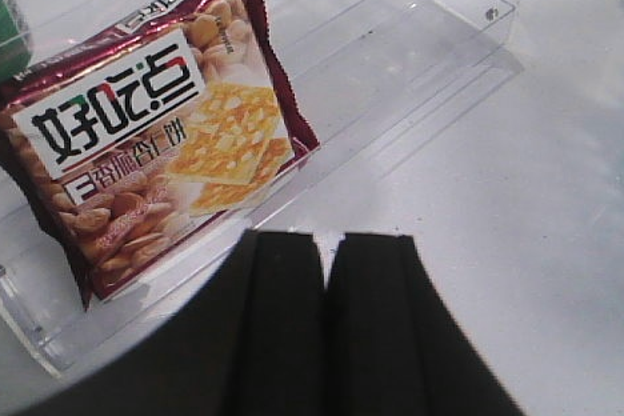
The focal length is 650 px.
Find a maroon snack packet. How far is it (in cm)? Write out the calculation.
Position in the image: (160, 127)
Opposite edges: (29, 203), (279, 62)
Size in pixels = sqrt((279 - 29)^2 + (203 - 62)^2) = 287 px
Actual size ≈ 13.8 cm
Depth = focal length * actual size / size in pixels = 650 * 13.8 / 287 = 31.3 cm
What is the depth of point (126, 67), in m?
0.29
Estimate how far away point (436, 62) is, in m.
0.45
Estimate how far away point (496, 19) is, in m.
0.46
